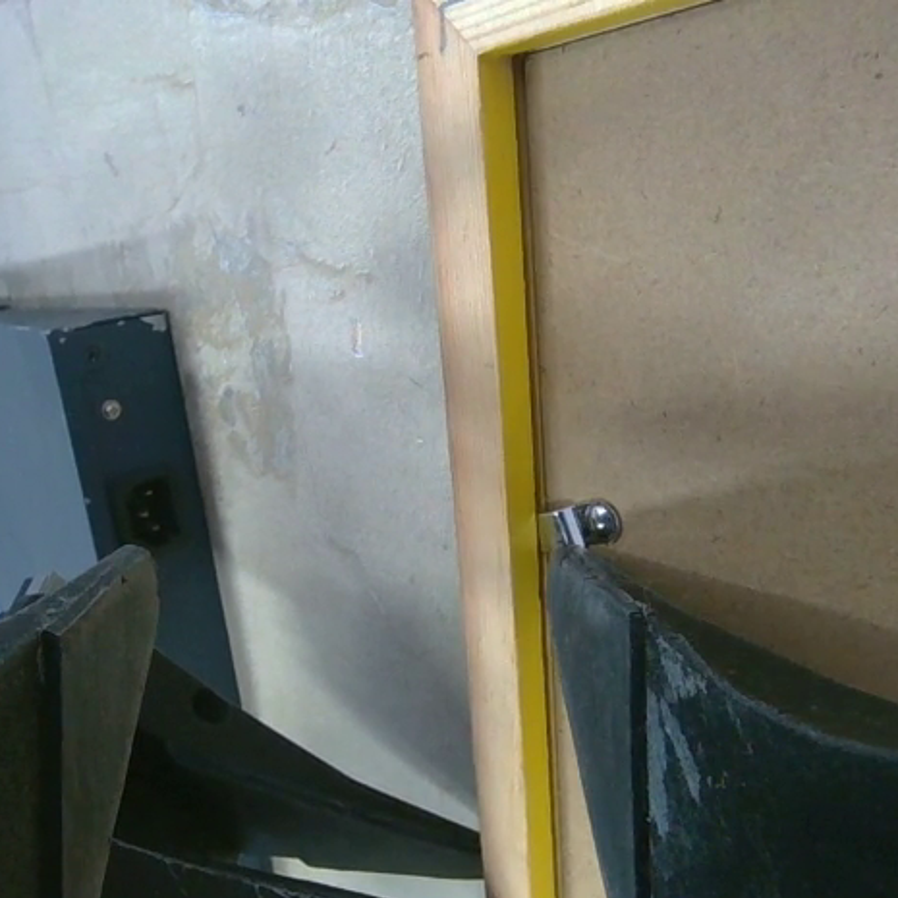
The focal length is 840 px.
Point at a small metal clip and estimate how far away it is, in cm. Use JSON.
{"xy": [576, 526], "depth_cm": 14.7}
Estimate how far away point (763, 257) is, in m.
0.112
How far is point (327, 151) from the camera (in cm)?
19.8
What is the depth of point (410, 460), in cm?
20.1
